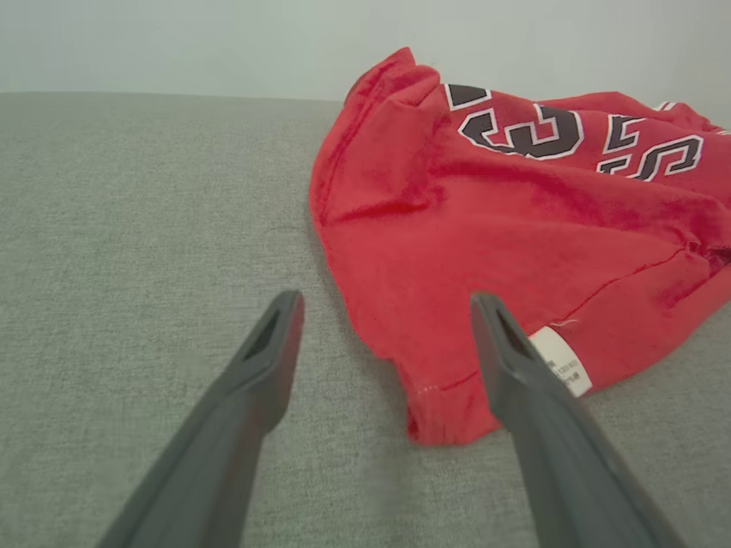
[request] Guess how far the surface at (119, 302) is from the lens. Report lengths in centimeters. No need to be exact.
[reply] 18 centimeters from the camera.
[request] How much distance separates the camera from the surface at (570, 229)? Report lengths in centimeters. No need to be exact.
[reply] It's roughly 22 centimeters from the lens.
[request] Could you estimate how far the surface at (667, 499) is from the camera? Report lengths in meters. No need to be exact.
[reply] Depth: 0.16 meters.
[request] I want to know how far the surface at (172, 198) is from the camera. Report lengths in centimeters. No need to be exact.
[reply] About 24 centimeters from the camera.
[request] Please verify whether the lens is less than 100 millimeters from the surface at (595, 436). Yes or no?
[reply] Yes
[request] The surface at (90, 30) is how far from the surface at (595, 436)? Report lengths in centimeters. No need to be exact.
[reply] About 64 centimeters, straight-line.
